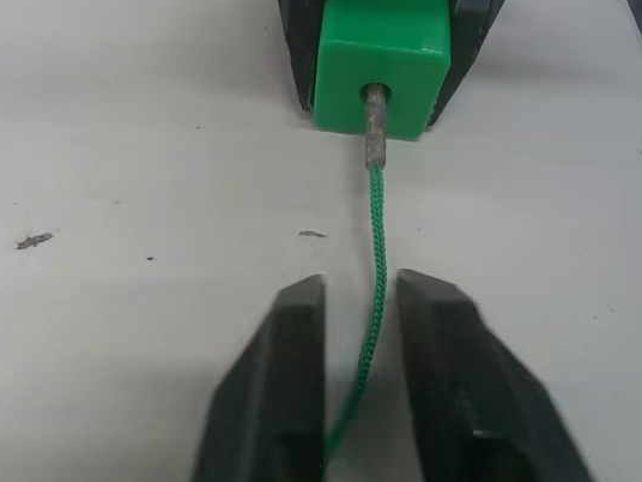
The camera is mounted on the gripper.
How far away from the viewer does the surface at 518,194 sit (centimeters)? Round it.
That's 11 cm.
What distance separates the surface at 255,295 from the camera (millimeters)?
That's 94 mm.
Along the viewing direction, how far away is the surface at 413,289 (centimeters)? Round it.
It's 8 cm away.
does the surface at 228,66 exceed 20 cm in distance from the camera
no
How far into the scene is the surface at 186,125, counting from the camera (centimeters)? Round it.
About 11 cm.
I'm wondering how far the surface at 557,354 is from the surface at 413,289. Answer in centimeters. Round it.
Approximately 3 cm.
